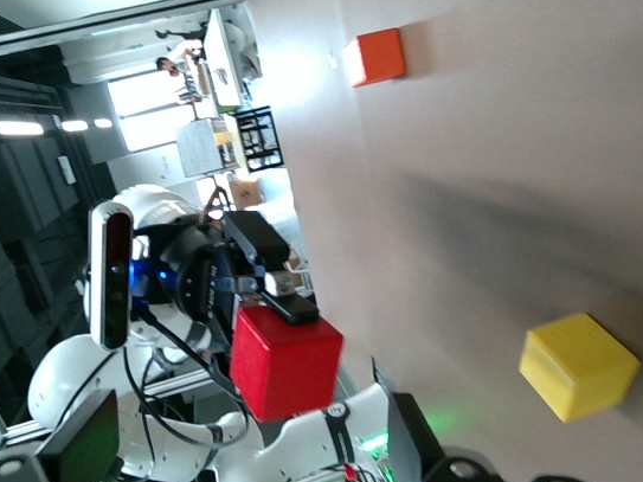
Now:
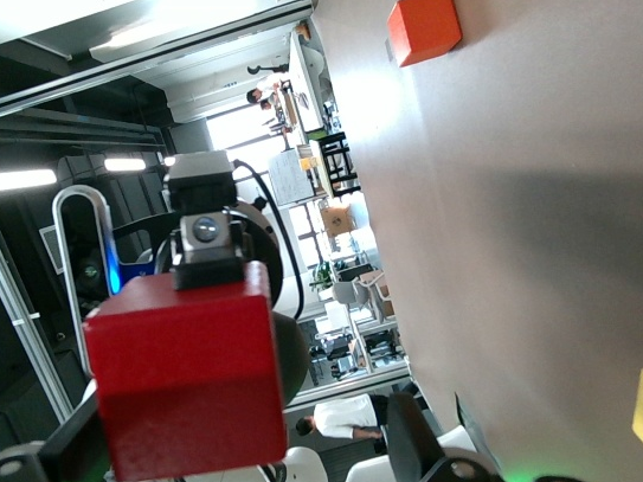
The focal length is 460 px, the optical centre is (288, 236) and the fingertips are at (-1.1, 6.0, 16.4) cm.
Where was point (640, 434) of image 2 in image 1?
[527, 375]
